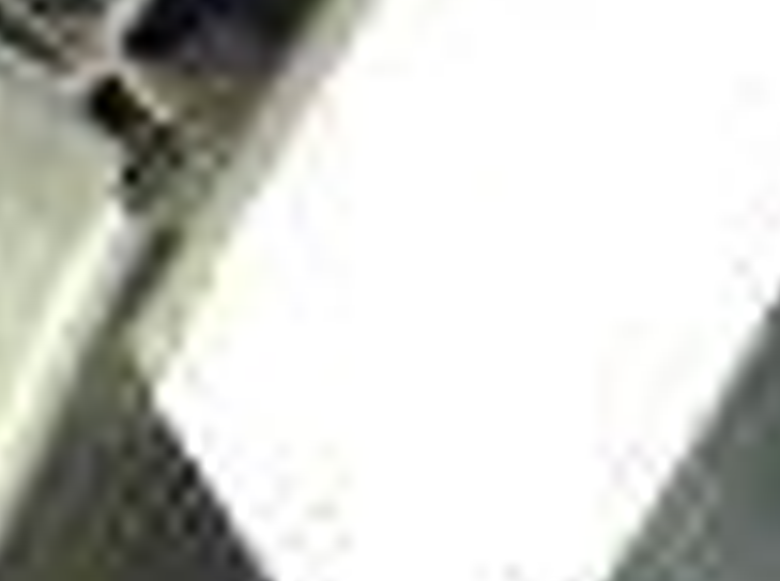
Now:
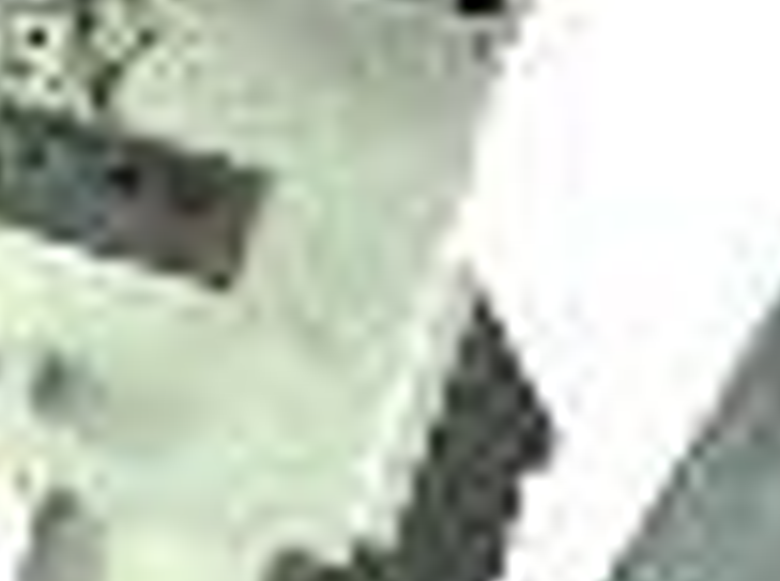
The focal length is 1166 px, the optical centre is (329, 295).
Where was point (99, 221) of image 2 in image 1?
out of view
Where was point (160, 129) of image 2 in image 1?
out of view
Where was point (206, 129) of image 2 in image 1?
out of view
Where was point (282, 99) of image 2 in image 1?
out of view
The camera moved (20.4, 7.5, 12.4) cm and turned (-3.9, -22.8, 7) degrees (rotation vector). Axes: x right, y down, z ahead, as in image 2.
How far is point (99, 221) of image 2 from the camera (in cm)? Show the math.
Match in image 1: out of view, so can't triangulate
Estimated depth ~ 330.4 cm
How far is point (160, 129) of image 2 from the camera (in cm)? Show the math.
Match in image 1: out of view, so can't triangulate
Estimated depth ~ 326.7 cm
